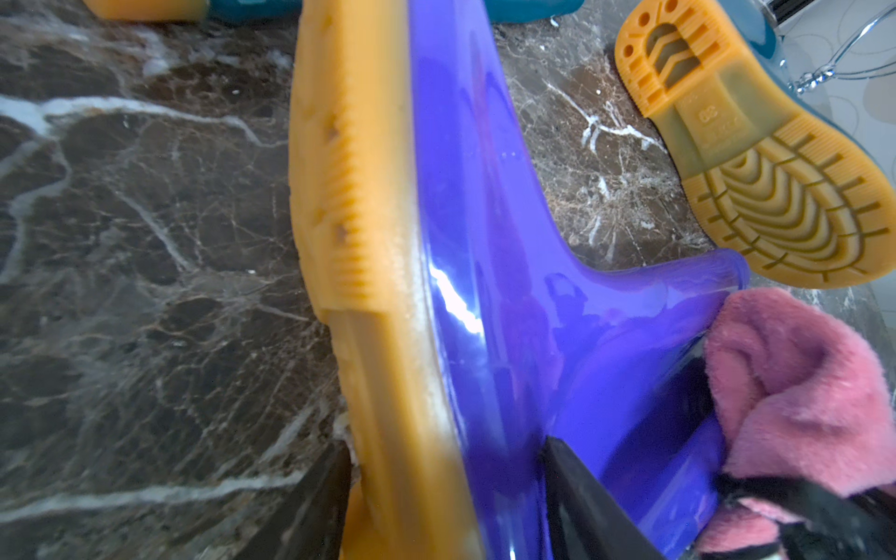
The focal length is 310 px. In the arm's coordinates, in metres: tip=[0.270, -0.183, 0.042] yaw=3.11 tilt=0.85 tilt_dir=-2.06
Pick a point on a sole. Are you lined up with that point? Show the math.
Sole: at (791, 197)
Where the gripper would land, going straight down: (444, 456)
Error right in the picture ≈ 0.250 m
Error up in the picture ≈ 0.130 m
Picture right, in the arm's axes = (cos(yaw), sin(yaw)) = (cos(3.11), sin(3.11)) = (-1.000, 0.032)
Picture up, in the arm's axes = (-sin(yaw), cos(yaw)) = (-0.032, -1.000)
Move = error right × picture right + error up × picture up = 0.250 × (-1.000, 0.032) + 0.130 × (-0.032, -1.000) = (-0.254, -0.122) m
New position = tip + move = (0.270, -0.183) + (-0.254, -0.122) = (0.016, -0.305) m
Distance to move = √((-0.254)² + (-0.122)²) = 0.282 m
Lined up (within 0.02 m)? 0.282 ≥ 0.02, so no
